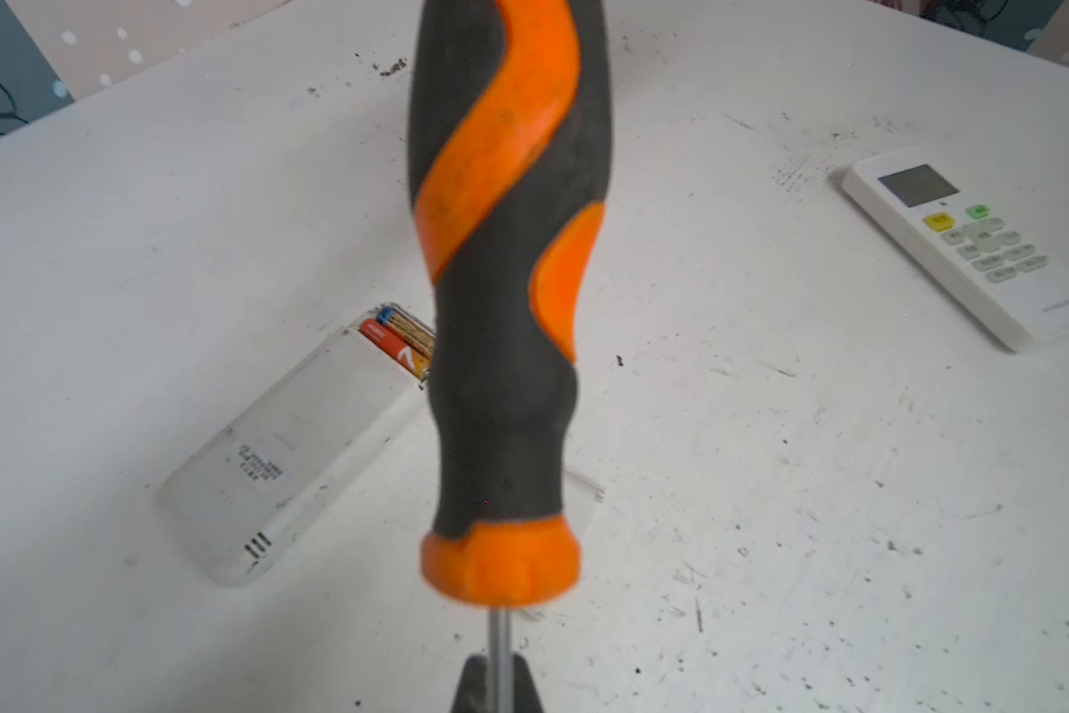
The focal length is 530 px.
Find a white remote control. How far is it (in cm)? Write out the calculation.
Pixel: (987, 256)
Opposite edges: (884, 155), (1067, 331)
Size in pixels = sqrt((1067 - 884)**2 + (331 - 155)**2) = 254 px
Actual size ~ 12.7 cm
Distance = focal length * actual size / size in pixels = 530 * 12.7 / 254 = 26.5 cm
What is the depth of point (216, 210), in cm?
31.8
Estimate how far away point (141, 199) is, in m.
0.323
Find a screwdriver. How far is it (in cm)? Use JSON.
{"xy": [507, 136], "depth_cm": 6.6}
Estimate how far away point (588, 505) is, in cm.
22.1
